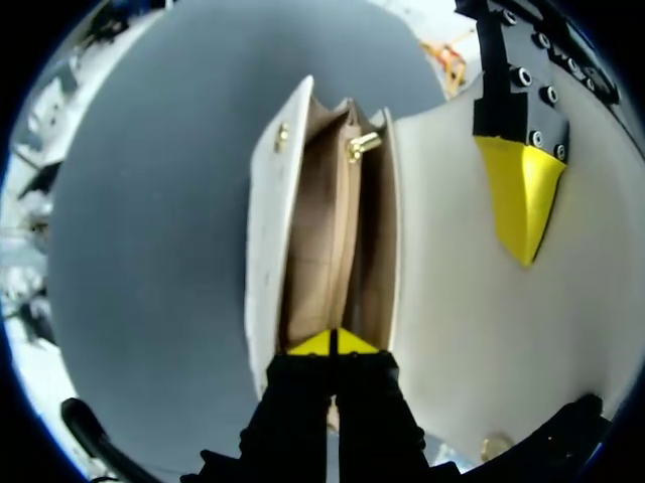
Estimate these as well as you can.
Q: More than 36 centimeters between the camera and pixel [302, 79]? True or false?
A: false
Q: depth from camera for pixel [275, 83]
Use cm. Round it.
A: 20 centimeters
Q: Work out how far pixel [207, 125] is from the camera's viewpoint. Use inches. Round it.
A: 7 inches
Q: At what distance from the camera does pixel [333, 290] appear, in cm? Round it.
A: 10 centimeters
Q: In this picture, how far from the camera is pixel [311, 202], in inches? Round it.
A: 4 inches
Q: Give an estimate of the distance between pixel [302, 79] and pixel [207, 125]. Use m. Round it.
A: 0.14 meters
